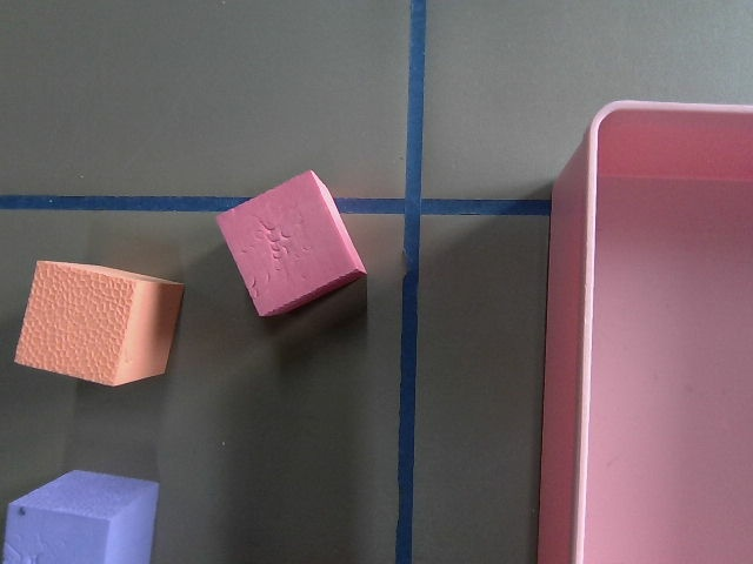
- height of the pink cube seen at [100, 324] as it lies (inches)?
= 2.4
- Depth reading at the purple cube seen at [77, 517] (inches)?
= 11.9
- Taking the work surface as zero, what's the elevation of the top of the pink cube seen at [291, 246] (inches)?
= 2.3
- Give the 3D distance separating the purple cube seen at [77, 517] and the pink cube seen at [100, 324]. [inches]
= 4.3
